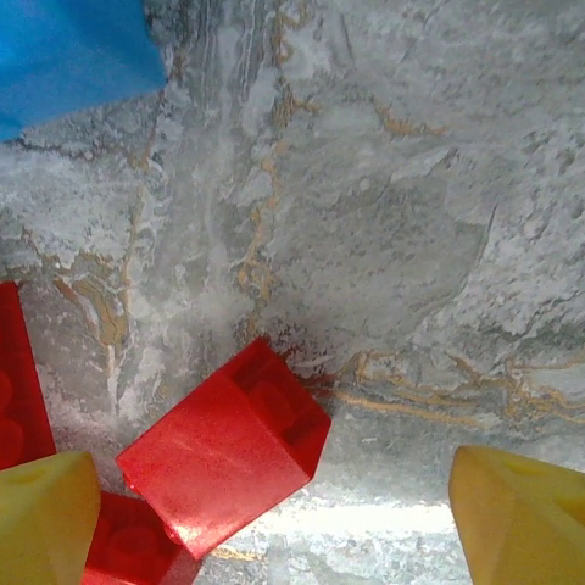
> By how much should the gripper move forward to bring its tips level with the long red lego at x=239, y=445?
It's 0.4 in.
